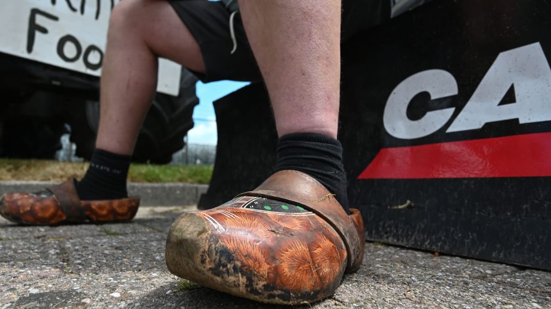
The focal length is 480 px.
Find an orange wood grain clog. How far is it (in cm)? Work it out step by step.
Pixel: (270, 243)
Edge pixels: (165, 251), (363, 234)
Size in pixels = √((363 - 165)² + (251 - 234)²) = 199 px
Actual size ≈ 21.1 cm
Depth = focal length · actual size / size in pixels = 480 · 21.1 / 199 = 50.9 cm
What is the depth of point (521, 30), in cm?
73.3
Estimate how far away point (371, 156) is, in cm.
91.1
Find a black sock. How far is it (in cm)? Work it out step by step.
Pixel: (315, 161)
Edge pixels: (282, 136), (347, 185)
Size in pixels = √((347 - 282)² + (185 - 136)²) = 81 px
Actual size ≈ 10.3 cm
Depth = focal length · actual size / size in pixels = 480 · 10.3 / 81 = 61.0 cm
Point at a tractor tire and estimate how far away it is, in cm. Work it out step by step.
Pixel: (153, 128)
Edge pixels: (72, 141), (193, 112)
Size in pixels = √((193 - 72)² + (141 - 112)²) = 124 px
Actual size ≈ 58.0 cm
Depth = focal length · actual size / size in pixels = 480 · 58.0 / 124 = 224.5 cm
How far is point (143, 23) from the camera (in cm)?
102.0
